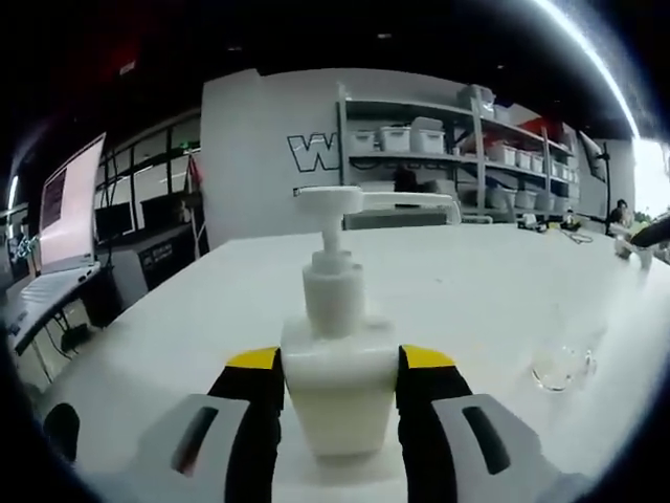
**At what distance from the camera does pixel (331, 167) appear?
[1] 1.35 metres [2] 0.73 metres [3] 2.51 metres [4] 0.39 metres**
3

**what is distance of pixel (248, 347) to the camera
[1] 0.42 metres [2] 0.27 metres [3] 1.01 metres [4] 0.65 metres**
2

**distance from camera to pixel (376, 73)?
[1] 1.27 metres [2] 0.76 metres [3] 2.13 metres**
3

